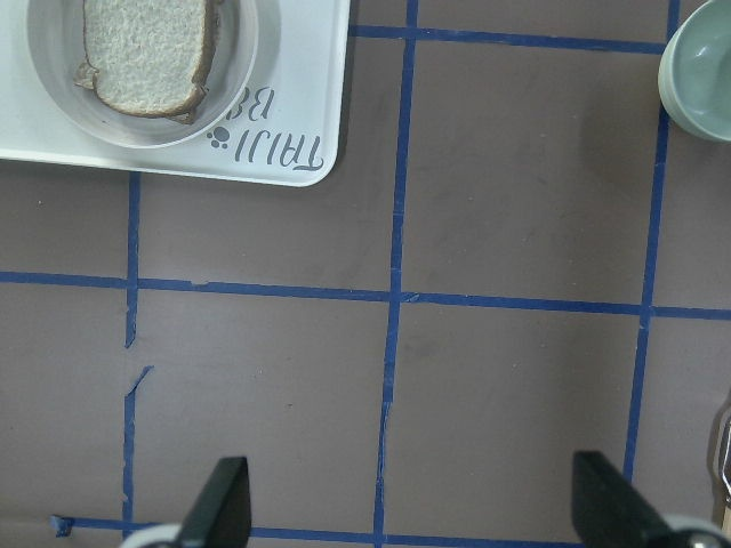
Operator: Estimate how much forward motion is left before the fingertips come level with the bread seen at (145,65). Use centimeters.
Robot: 30.5 cm
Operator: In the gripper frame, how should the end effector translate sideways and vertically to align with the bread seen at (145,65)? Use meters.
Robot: left: 0.198 m and up: 0.199 m
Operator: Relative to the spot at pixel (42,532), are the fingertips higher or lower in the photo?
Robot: higher
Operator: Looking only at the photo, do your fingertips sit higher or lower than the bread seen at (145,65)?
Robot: lower
